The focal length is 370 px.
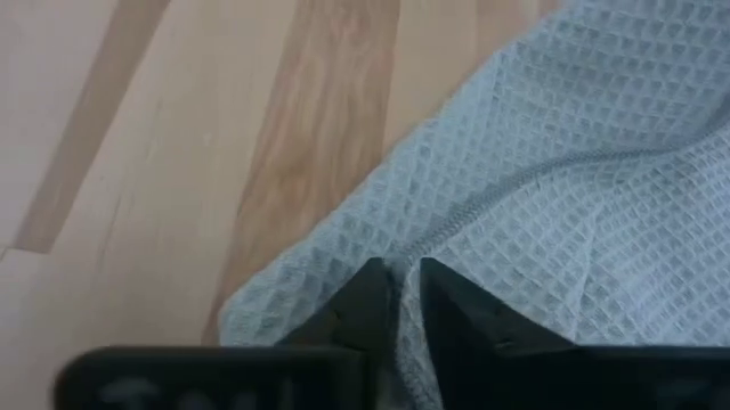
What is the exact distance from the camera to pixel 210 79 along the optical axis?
0.132m

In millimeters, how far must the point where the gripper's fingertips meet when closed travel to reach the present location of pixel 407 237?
18

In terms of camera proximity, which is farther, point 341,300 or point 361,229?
point 361,229

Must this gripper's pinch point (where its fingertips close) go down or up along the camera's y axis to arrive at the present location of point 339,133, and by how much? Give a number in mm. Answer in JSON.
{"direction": "up", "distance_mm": 47}

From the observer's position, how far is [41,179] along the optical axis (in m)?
0.103

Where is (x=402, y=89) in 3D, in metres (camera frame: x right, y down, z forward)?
(0.015, -0.051, 0.161)

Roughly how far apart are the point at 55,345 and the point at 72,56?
89 millimetres

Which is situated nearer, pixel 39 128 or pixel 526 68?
pixel 39 128

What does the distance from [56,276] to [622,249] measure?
190mm

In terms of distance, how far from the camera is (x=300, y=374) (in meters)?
0.035

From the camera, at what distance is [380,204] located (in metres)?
0.127

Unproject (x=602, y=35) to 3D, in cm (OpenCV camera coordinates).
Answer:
(9.2, -6.7, 14.4)

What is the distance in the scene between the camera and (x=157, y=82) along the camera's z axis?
0.125m

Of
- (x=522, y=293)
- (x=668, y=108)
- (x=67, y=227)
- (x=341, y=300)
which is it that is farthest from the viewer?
(x=668, y=108)

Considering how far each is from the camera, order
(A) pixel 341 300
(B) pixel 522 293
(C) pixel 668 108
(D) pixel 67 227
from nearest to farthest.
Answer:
(A) pixel 341 300, (D) pixel 67 227, (B) pixel 522 293, (C) pixel 668 108

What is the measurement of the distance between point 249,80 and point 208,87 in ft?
0.049

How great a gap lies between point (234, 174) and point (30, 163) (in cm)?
5.5

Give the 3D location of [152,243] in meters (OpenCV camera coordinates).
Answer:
(-0.063, 0.010, 0.108)

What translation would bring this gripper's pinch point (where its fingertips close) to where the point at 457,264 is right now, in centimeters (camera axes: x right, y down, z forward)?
(2.0, 0.1, 1.6)

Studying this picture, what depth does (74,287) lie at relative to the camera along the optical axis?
9.8cm

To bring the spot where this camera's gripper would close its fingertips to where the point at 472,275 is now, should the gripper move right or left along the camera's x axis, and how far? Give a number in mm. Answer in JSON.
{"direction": "right", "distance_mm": 25}

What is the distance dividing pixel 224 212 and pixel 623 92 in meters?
0.162

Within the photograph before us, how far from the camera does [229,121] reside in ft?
0.423

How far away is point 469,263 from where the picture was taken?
0.126 meters

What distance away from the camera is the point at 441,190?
0.440ft

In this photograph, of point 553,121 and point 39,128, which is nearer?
point 39,128

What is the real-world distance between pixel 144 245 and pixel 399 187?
82mm
